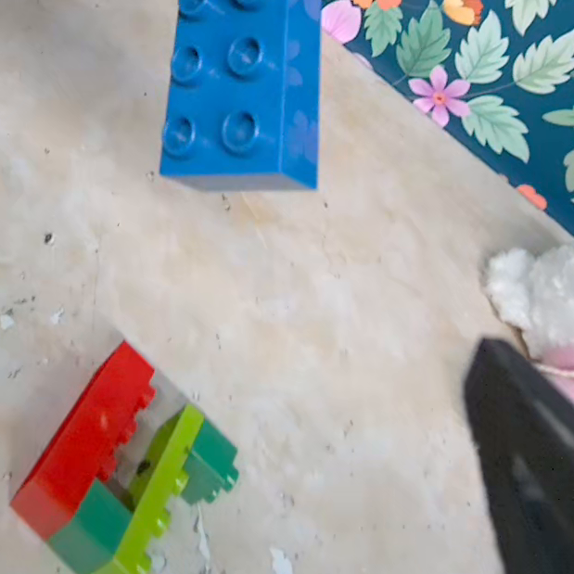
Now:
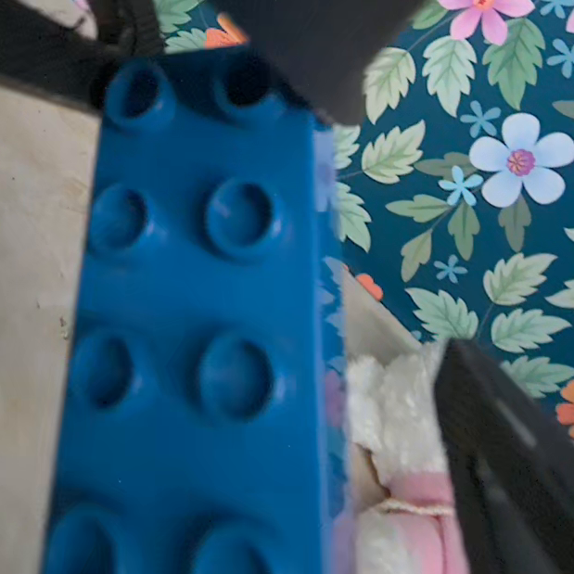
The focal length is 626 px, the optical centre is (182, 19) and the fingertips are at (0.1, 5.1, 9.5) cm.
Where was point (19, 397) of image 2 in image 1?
[191, 244]
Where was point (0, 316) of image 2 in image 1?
[173, 188]
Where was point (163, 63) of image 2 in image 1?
out of view
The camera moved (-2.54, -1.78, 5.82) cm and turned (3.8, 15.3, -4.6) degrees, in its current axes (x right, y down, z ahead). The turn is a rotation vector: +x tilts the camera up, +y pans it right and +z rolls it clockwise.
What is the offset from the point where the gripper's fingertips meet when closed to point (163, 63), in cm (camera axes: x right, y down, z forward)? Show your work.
Match in image 1: out of view, so can't triangulate
Estimated depth ≈ 8.2 cm
Right of the camera = (x − centre x) × depth ÷ focal length = (163 − 182) × 8.2 ÷ 626 = -0.2 cm
Down from the camera = (y − centre y) × depth ÷ focal length = (63 − 19) × 8.2 ÷ 626 = 0.6 cm
From the fingertips = (right, down, depth) − fingertips = (-0.2, 0.6, 8.2) − (0.1, 5.1, 9.5) = (-0.3, -4.5, -1.3) cm
If I closed now, would that point be between the fingertips? no
